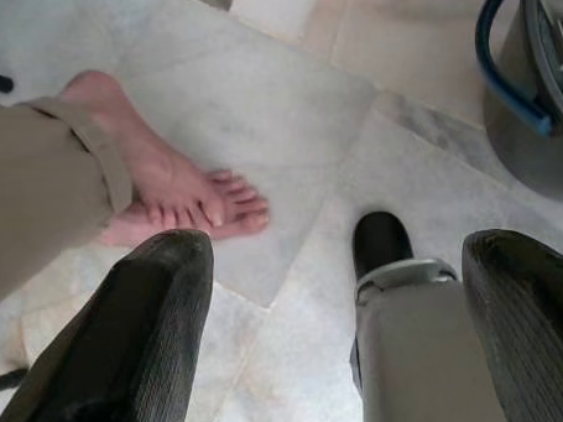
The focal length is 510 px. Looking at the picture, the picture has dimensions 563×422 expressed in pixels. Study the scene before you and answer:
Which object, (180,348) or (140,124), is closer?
(180,348)

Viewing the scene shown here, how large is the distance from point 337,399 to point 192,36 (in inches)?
20.04

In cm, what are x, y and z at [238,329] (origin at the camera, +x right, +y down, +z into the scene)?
(-5.5, 15.1, 64.6)

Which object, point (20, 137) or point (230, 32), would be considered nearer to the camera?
point (20, 137)

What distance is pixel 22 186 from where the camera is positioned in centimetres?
36.2

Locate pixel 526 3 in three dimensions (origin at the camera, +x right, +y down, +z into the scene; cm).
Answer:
(16.4, -13.9, 32.9)

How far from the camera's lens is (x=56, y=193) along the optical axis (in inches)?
15.26

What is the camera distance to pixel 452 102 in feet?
2.022

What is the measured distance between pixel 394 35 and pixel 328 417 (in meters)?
0.485

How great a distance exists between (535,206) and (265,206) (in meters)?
0.328

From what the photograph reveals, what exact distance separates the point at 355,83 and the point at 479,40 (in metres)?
0.261

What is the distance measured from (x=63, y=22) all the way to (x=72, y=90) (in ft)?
0.897

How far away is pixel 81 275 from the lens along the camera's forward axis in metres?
0.696

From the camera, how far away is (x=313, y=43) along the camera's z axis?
0.653 m

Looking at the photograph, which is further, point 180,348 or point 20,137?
point 20,137

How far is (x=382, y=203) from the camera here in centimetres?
62.3

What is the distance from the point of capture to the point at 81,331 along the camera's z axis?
6.6 centimetres

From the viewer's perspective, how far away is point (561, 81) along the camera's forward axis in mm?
345

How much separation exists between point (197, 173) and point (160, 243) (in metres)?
0.529

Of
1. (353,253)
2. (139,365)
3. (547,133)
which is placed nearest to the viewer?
(139,365)

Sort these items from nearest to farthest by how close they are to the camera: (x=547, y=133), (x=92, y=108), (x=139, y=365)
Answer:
(x=139, y=365), (x=547, y=133), (x=92, y=108)

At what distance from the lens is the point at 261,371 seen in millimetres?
637

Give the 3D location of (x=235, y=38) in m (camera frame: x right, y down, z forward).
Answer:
(-0.061, -0.230, 0.674)
